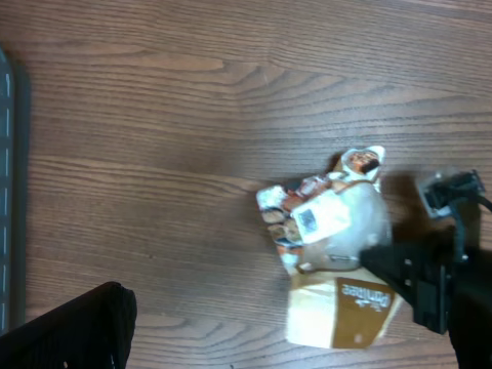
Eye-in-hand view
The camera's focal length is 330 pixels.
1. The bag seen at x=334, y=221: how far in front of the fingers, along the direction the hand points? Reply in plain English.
Moving straight along its axis, the tool tip reaches the level of the bag seen at x=334, y=221 after 21.1cm.
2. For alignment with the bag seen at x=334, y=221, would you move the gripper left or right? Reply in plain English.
The lateral correction needed for the bag seen at x=334, y=221 is to the right.
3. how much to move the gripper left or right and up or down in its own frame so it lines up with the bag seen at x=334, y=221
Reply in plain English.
Aligning the claw with the bag seen at x=334, y=221 in the tool frame takes 4.5cm right and 10.6cm down.
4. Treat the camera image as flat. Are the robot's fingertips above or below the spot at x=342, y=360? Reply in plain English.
In the camera image, the robot's fingertips are above the spot at x=342, y=360.
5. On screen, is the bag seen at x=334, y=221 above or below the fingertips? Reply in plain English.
In the shot, the bag seen at x=334, y=221 is above the fingertips.
